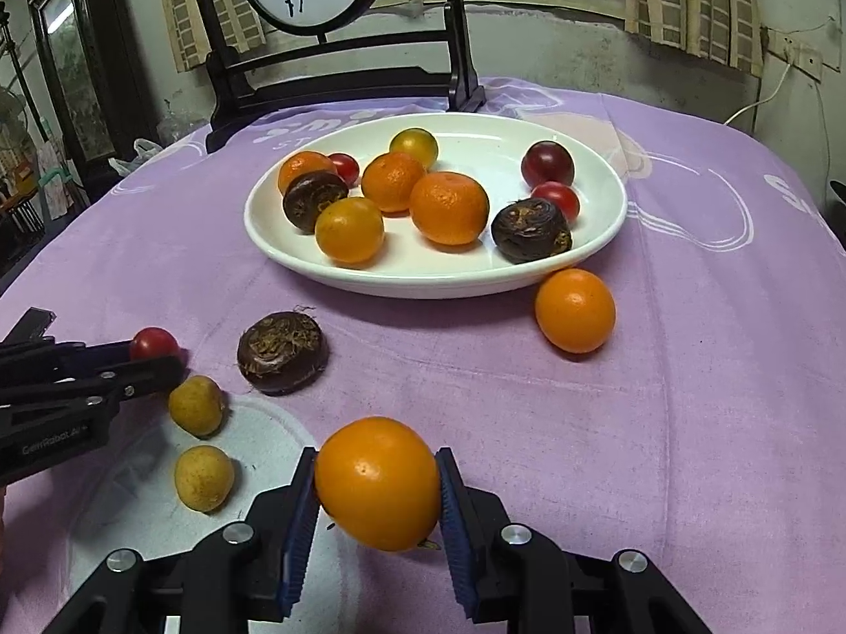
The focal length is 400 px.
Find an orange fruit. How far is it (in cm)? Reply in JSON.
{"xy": [377, 485], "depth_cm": 9.6}
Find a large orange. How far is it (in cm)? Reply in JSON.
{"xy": [449, 208], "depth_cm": 19.8}
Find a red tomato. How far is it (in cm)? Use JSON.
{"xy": [557, 193], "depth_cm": 20.5}
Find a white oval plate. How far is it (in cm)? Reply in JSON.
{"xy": [481, 147], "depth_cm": 29.7}
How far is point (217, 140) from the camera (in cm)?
47.2
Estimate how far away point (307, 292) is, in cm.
22.5
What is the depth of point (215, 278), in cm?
25.3
